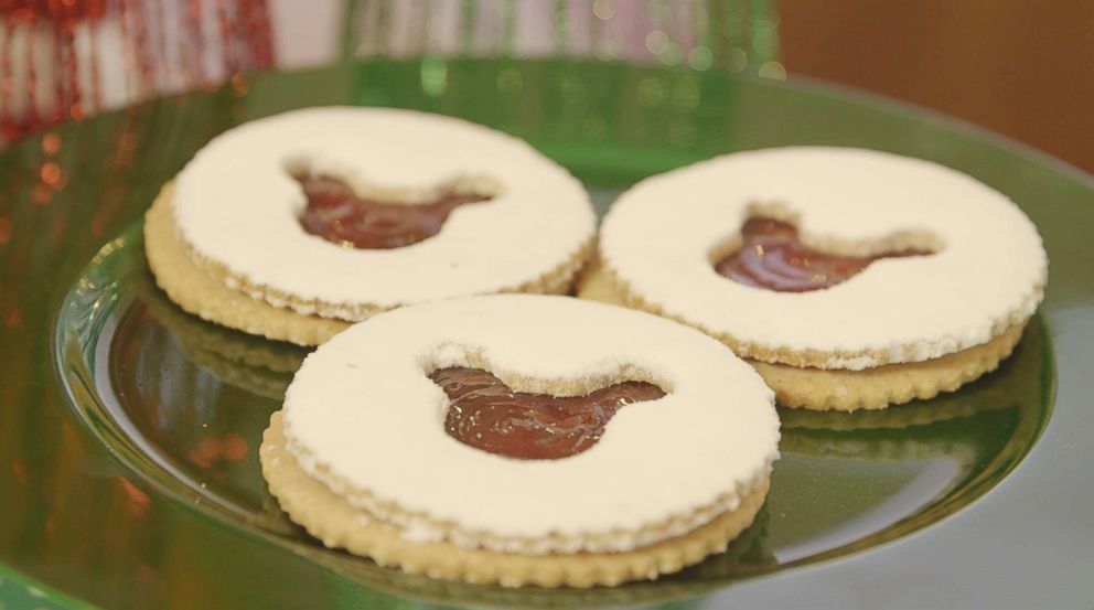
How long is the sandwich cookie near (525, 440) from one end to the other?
7.7 centimetres

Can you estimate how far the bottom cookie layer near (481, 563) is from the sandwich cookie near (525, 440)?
2.8 centimetres

